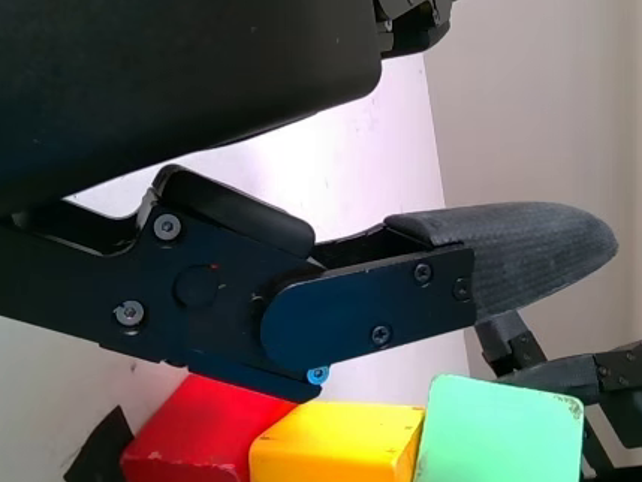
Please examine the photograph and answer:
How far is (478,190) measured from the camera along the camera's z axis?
540 mm

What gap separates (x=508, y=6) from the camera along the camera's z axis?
18.30 inches

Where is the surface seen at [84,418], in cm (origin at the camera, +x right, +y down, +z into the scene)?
(-7.2, 5.4, 18.0)

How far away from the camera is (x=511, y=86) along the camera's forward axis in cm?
49.1

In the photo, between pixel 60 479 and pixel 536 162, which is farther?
pixel 536 162

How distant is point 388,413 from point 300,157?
0.512 ft

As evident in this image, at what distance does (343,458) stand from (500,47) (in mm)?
411

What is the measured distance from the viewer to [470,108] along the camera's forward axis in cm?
51.0

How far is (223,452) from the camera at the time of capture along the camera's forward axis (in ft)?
0.575

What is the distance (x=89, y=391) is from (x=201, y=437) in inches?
1.47

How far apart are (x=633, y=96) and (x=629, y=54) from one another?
33mm

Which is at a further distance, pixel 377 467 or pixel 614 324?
pixel 614 324

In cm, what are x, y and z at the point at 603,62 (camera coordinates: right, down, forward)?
(22.6, -14.3, 45.6)

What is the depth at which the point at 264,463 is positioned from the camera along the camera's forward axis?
174mm

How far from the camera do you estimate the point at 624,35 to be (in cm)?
44.1

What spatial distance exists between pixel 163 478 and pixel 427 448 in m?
0.080

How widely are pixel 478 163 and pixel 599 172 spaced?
0.102 meters

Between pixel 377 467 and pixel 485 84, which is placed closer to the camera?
pixel 377 467

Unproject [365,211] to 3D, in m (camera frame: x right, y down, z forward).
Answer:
(0.029, -0.019, 0.382)

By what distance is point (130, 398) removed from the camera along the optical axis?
7.77 inches

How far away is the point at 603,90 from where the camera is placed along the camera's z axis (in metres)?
0.466
